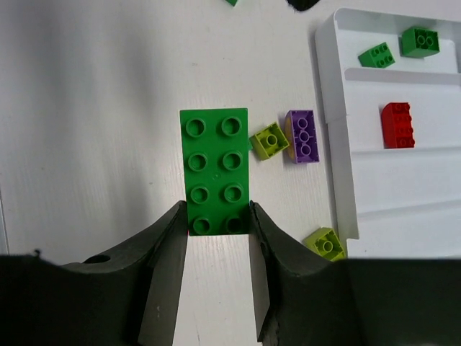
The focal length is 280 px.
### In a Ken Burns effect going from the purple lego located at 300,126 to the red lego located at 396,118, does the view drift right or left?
right

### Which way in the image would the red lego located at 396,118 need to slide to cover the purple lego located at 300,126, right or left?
left

